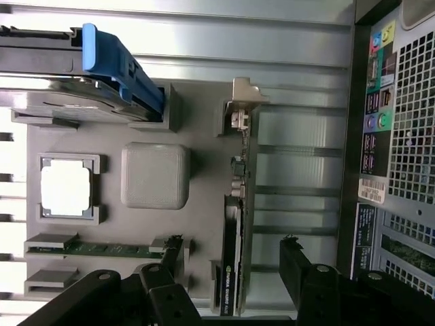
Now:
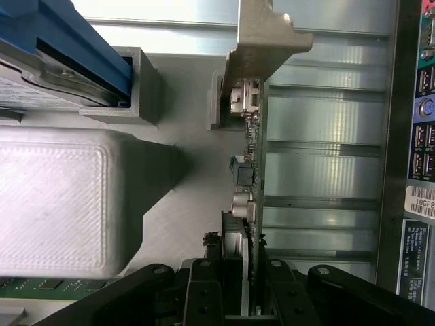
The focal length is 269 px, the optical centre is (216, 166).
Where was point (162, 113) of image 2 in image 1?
[181, 124]
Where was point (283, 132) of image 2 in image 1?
[270, 138]
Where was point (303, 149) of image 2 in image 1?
[285, 151]
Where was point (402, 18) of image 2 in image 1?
[355, 57]
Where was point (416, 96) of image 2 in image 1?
[366, 113]
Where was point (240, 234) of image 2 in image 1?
[236, 207]
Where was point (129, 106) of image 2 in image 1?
[161, 121]
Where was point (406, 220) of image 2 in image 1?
[359, 203]
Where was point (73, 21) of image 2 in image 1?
[143, 79]
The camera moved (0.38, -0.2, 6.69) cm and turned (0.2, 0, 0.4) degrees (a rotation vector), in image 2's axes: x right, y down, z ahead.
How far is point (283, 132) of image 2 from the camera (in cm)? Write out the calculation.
Same point in image 1: (270, 138)
Lens distortion: small
With the camera's turn undone = (270, 138) rotated by (-0.2, 0, -0.4) degrees = (270, 139)
Disparity in x = 270 - 283 = -13 px
Pixels from centre = 270 - 216 = 54 px
Depth = (focal length · move right - pixels from centre · move ahead) / disparity = (269 · 0.38 - 54 · 6.69) / (-13) = (102.22 - 361.26) / (-13) = -259.04 / (-13) = 19.9 cm
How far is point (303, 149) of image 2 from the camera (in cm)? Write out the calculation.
Same point in image 1: (285, 151)
Lens distortion: small
With the camera's turn undone = (285, 151) rotated by (-0.2, 0, -0.4) degrees = (285, 151)
Disparity in x = 285 - 303 = -18 px
Pixels from centre = 285 - 216 = 69 px
Depth = (focal length · move right - pixels from centre · move ahead) / disparity = (269 · 0.38 - 69 · 6.69) / (-18) = (102.22 - 461.61) / (-18) = -359.39 / (-18) = 20.0 cm
